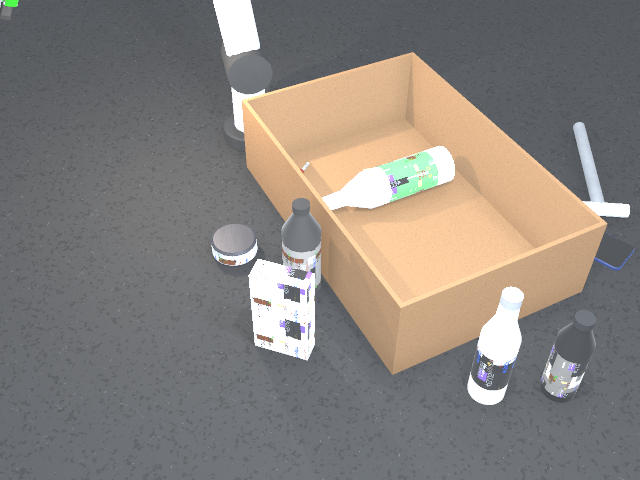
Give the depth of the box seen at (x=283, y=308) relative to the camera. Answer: 1.2m.
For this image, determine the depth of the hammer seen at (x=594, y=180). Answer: 1.5m.
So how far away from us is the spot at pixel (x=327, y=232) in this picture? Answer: 1.3m.
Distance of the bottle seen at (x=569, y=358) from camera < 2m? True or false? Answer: True.
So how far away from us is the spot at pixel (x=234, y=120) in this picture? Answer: 1.6m.
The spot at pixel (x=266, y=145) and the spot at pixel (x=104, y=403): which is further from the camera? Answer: The spot at pixel (x=266, y=145).
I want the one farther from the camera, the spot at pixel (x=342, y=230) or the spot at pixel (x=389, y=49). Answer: The spot at pixel (x=389, y=49).
